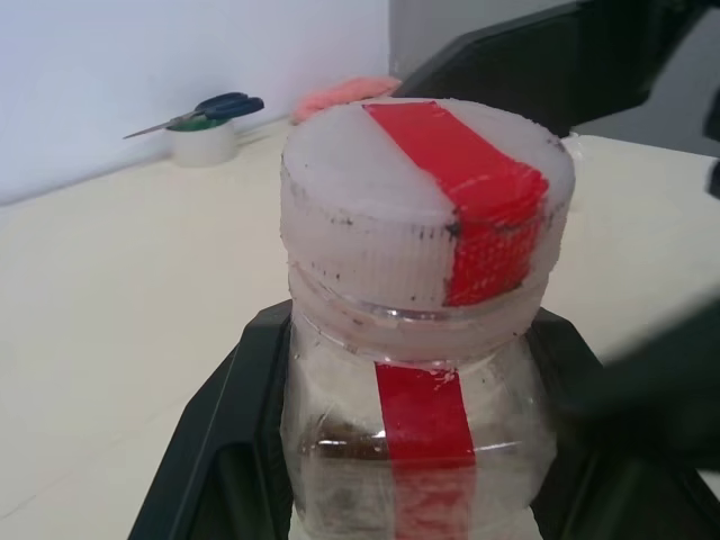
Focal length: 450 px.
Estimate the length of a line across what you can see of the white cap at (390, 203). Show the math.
Physical size ≈ 3.8 cm
Edge pixels: (281, 200), (565, 209)
Size in pixels = √((565 - 281)² + (209 - 200)²) = 284 px
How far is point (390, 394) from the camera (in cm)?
6.2
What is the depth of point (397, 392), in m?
0.062
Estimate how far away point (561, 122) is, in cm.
9.5
